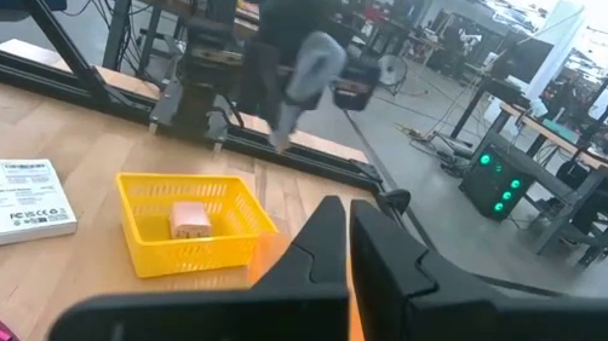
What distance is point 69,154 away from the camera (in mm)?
511

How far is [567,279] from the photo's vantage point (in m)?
2.943

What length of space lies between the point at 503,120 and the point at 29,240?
4.199 m

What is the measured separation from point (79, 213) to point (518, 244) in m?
3.458

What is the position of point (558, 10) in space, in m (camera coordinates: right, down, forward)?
(2.910, -1.829, 4.321)

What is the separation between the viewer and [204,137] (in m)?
0.654

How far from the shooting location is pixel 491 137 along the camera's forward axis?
3.746 m

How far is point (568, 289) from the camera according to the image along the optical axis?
9.217 ft

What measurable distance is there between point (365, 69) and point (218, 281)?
0.267m

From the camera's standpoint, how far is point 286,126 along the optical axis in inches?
12.66

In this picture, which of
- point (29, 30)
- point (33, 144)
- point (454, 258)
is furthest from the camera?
point (454, 258)

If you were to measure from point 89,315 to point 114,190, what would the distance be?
1.631ft

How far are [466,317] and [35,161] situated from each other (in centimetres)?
51.6

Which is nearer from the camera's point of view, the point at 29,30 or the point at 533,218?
the point at 29,30

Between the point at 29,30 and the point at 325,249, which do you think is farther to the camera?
the point at 29,30

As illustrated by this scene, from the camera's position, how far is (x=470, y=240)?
2914 mm

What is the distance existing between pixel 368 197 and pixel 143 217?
0.421m

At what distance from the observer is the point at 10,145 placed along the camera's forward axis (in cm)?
47.9

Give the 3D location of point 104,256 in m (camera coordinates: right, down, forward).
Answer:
(-0.196, 0.085, 0.394)

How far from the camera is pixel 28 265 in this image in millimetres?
354

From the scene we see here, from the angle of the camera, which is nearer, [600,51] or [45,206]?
[45,206]

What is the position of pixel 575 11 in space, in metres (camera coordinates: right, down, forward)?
(3.034, -1.775, 4.216)

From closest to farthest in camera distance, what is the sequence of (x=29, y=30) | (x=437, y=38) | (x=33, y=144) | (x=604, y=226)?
(x=33, y=144) → (x=29, y=30) → (x=604, y=226) → (x=437, y=38)
